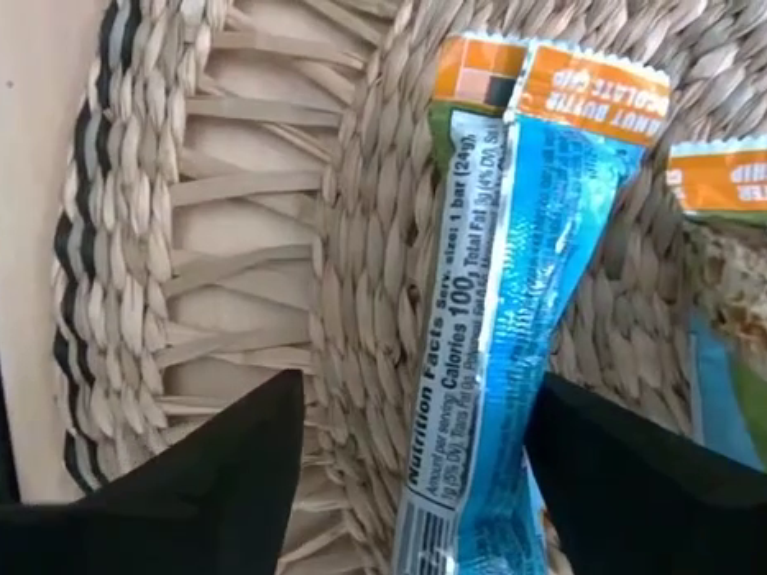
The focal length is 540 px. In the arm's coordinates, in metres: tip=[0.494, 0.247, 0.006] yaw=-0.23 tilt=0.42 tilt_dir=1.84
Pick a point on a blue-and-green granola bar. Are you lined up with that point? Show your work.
Blue-and-green granola bar: at (480, 362)
Spot straight below the gripper: (416, 385)
Error right in the picture ≈ 0.013 m
Error up in the picture ≈ 0.006 m
Picture right, in the arm's axes = (cos(yaw), sin(yaw)) = (cos(-0.23), sin(-0.23)) = (0.974, -0.228)
Picture up, in the arm's axes = (-sin(yaw), cos(yaw)) = (0.228, 0.974)
Move = error right · picture right + error up · picture up = 0.013 · (0.974, -0.228) + 0.006 · (0.228, 0.974) = (0.014, 0.003) m
New position = tip + move = (0.494, 0.247) + (0.014, 0.003) = (0.508, 0.250) m
Distance to move = √(0.014² + 0.003²) = 0.014 m
Lined up (within 0.02 m)? 0.014 < 0.02, so yes
